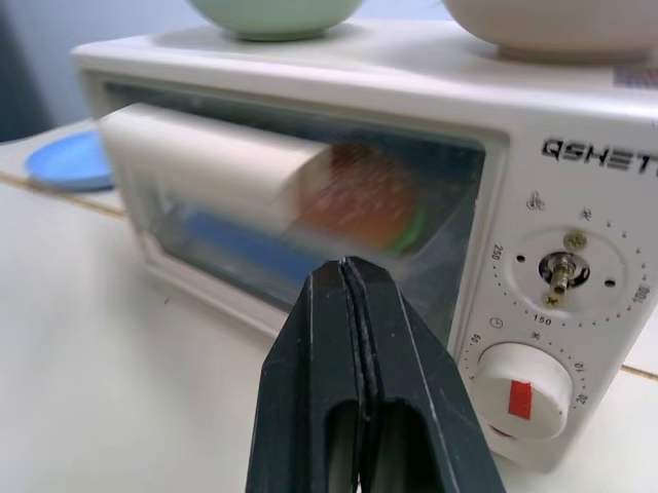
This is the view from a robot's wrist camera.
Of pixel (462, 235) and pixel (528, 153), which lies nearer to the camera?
pixel (528, 153)
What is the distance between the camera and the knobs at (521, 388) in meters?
0.151
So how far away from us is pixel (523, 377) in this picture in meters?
0.150
